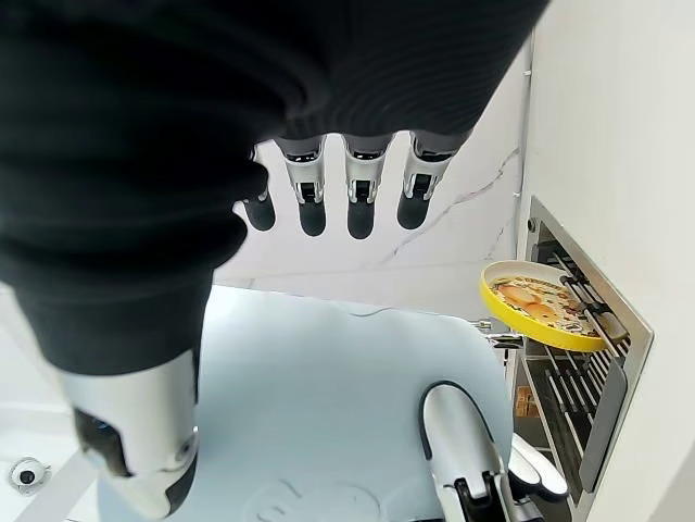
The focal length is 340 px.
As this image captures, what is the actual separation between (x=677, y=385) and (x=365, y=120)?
340 mm

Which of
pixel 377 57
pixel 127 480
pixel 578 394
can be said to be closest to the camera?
pixel 377 57

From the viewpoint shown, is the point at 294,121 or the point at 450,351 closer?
the point at 294,121

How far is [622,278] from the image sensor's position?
0.338 m

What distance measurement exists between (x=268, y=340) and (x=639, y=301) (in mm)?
340

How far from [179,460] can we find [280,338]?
0.093 meters

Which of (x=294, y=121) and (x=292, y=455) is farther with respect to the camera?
(x=292, y=455)

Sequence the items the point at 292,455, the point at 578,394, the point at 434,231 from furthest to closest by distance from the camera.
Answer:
the point at 434,231 → the point at 578,394 → the point at 292,455

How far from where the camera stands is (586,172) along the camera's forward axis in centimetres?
41.3

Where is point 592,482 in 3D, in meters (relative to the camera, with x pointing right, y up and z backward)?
(0.303, -0.234, -0.393)

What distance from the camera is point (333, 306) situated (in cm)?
20.1

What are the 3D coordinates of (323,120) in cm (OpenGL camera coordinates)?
(-0.2, 3.6, -7.7)

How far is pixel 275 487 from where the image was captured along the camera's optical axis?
17.5 cm

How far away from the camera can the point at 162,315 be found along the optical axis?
65mm

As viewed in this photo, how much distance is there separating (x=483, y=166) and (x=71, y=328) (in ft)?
2.574

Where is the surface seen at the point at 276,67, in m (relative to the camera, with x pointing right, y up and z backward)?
(-0.008, 0.033, -0.053)

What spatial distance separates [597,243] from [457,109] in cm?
41.4

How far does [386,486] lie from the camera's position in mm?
180

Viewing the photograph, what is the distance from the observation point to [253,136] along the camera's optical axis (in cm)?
6.1

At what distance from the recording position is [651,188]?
0.293 m

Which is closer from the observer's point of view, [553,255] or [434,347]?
[434,347]

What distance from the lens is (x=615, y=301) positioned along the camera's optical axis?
0.346 m

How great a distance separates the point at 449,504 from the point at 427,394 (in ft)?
0.168
